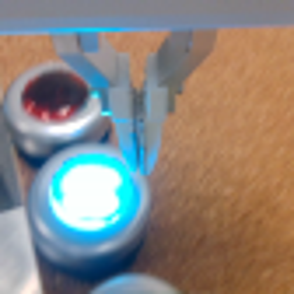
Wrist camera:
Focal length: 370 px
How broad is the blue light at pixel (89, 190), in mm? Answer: I'd put it at 43 millimeters.
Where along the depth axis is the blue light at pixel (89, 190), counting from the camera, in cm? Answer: Close to 19.6 centimeters.
